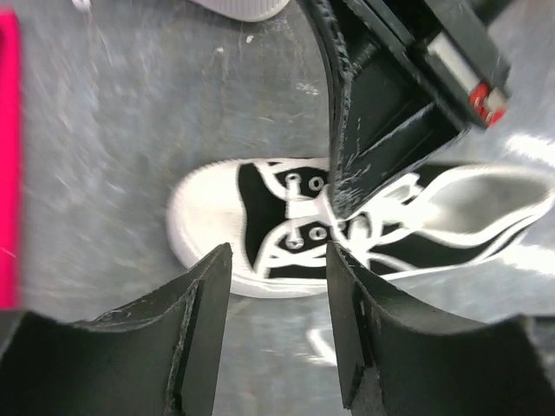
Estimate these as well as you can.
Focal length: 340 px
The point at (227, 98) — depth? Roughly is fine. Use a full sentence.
The distance between the lens and the point at (227, 98) is 28 centimetres.
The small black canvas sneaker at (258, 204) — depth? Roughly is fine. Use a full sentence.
The distance between the lens and the small black canvas sneaker at (258, 204) is 22 centimetres.
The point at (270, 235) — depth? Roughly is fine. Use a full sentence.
The distance between the lens and the point at (270, 235) is 22 centimetres.
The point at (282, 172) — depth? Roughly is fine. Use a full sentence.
The distance between the lens and the point at (282, 172) is 22 centimetres.
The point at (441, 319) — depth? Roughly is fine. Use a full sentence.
The distance between the lens and the point at (441, 319) is 7 centimetres.
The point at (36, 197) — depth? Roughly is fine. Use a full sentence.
The distance between the lens and the point at (36, 197) is 25 centimetres.
